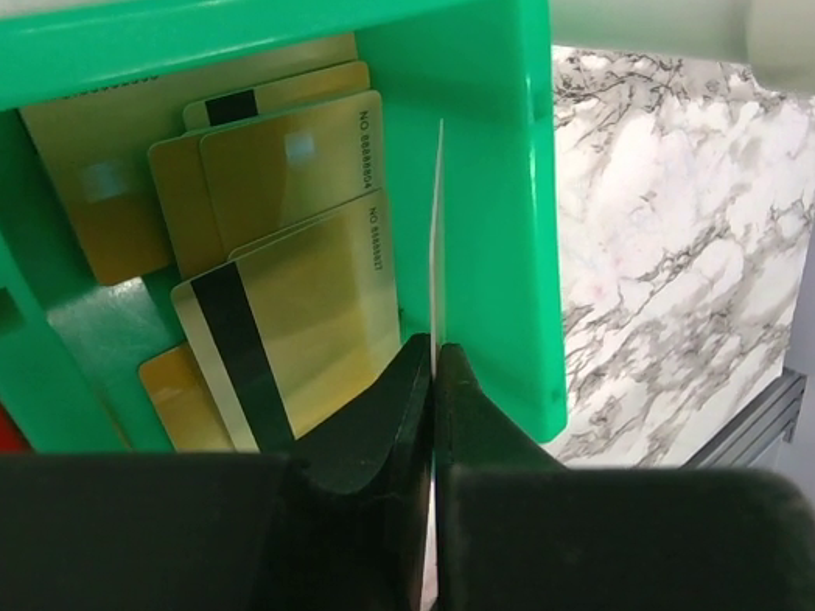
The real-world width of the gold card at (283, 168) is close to 3.0 centimeters.
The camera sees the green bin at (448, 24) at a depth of 14.3 centimeters.
